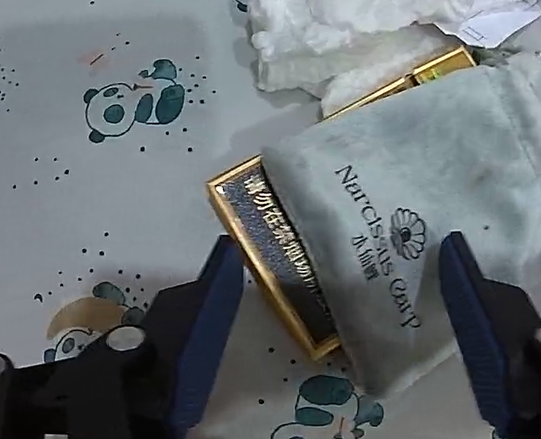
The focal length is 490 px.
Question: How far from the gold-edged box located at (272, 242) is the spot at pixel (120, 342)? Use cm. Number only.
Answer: 5.3

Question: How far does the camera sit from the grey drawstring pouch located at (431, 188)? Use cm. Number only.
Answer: 12.8

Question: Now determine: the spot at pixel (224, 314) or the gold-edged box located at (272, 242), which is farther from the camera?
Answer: gold-edged box located at (272, 242)

